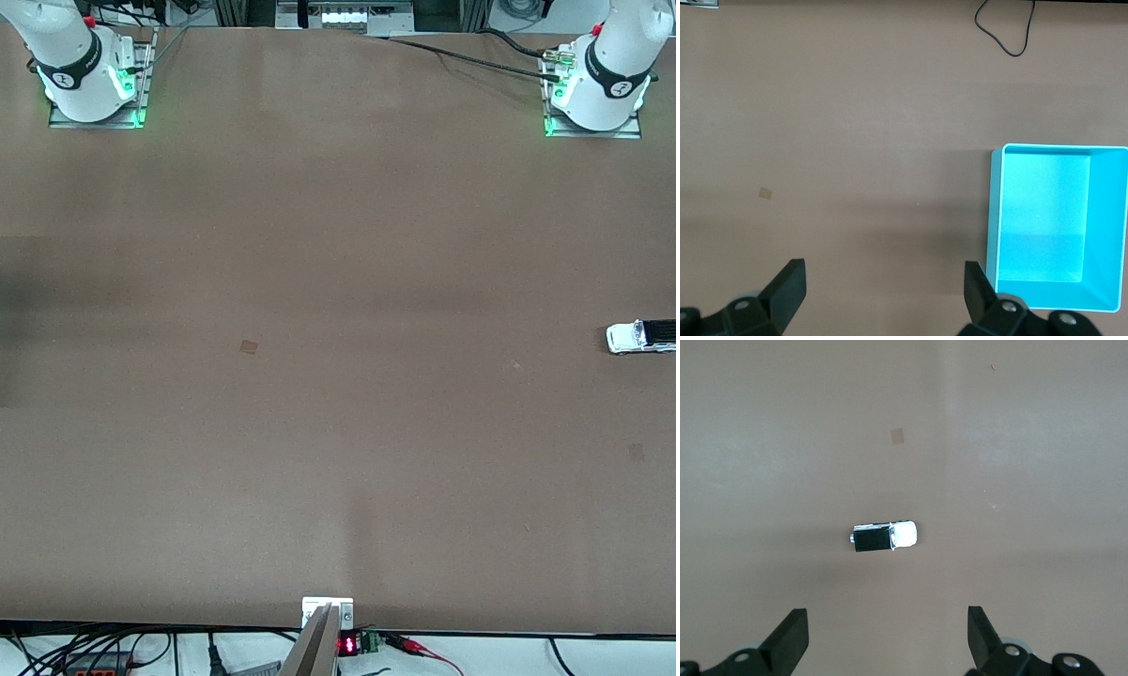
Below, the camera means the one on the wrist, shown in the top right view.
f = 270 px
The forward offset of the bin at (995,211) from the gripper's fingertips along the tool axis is 38.7 cm.
